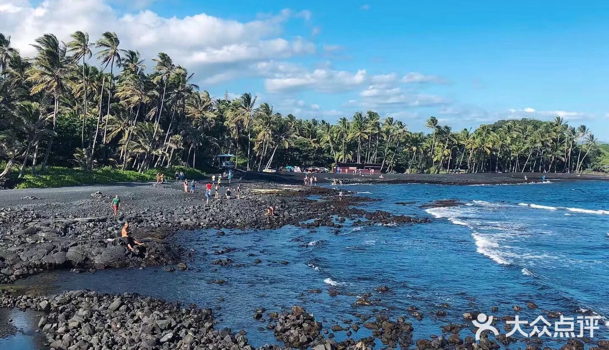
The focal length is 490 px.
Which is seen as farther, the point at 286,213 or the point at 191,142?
the point at 191,142

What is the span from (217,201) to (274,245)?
57.2 feet

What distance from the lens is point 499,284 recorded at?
21.2 meters

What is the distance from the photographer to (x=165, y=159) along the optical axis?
238ft

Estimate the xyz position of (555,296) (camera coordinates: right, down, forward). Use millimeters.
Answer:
(9904, 4795, 19422)

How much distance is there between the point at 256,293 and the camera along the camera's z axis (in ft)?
61.5

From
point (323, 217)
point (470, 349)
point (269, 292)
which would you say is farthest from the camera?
point (323, 217)

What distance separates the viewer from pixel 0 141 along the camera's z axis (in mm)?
38688

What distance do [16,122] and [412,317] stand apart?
36.8 metres

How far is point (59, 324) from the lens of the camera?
14.0 m

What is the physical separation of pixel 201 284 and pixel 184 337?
6.17 meters

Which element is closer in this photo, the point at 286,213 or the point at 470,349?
the point at 470,349

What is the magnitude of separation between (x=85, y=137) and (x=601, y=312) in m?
55.8

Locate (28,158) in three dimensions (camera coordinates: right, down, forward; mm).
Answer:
(-27886, -1681, 49719)

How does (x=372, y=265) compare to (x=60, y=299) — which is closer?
(x=60, y=299)

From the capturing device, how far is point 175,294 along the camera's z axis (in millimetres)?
18125

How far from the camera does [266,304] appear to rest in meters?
17.6

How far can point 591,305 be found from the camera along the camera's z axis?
1855 cm

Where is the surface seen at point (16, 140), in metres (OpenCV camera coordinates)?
(-23.23, -2.81, 39.66)

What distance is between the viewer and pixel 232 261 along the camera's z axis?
77.5 ft

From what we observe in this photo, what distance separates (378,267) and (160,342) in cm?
1293

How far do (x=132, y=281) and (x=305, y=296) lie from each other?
683cm

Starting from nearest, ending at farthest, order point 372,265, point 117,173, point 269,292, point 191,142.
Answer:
point 269,292, point 372,265, point 117,173, point 191,142
